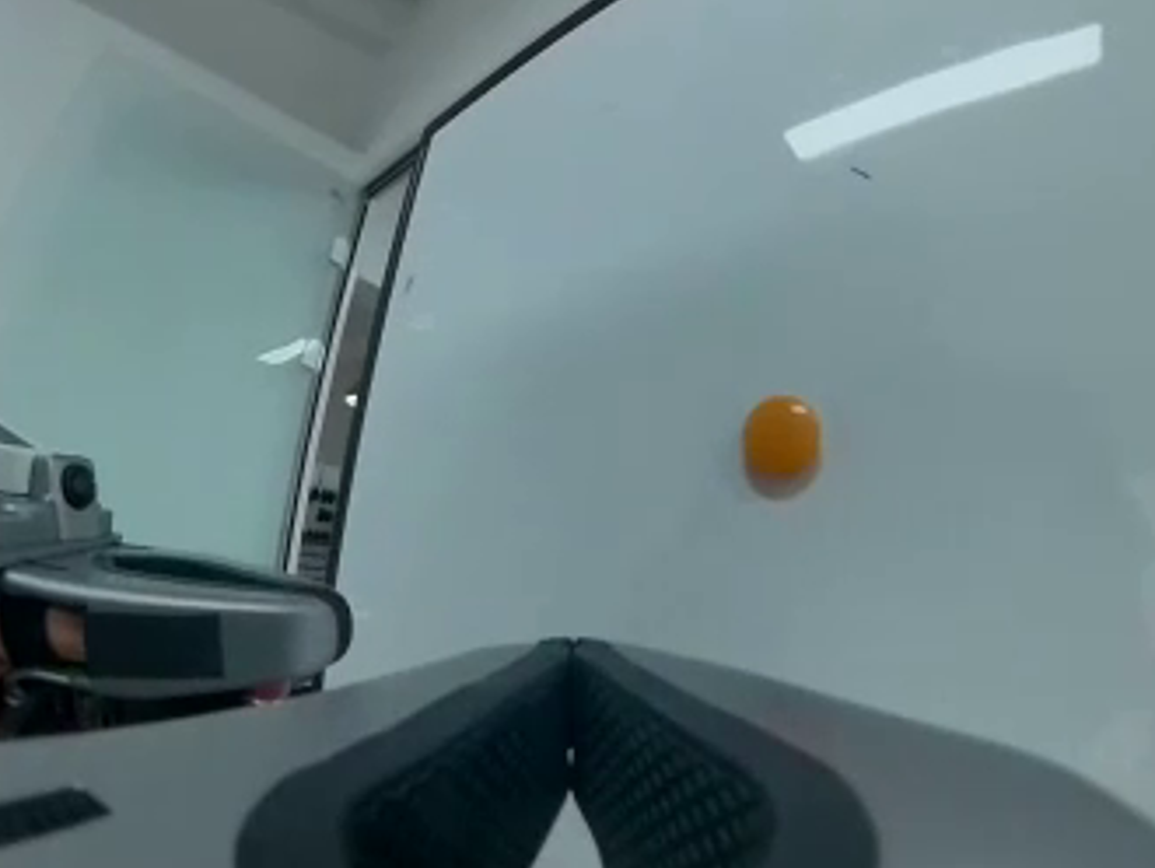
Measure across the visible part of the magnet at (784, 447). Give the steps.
True size ≈ 3.8 cm
Opposite edges: (784, 397), (784, 495)
Size in the image = 495 − 397 = 98 px
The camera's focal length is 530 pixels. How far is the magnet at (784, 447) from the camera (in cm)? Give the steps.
Depth = focal length × true size / size in the image = 530 × 3.8 / 98 = 20.6 cm
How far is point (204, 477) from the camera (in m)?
1.23
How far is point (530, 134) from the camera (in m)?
0.41
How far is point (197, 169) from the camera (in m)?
1.30
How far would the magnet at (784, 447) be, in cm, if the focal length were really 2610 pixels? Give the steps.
Depth = focal length × true size / size in the image = 2610 × 3.8 / 98 = 101.2 cm
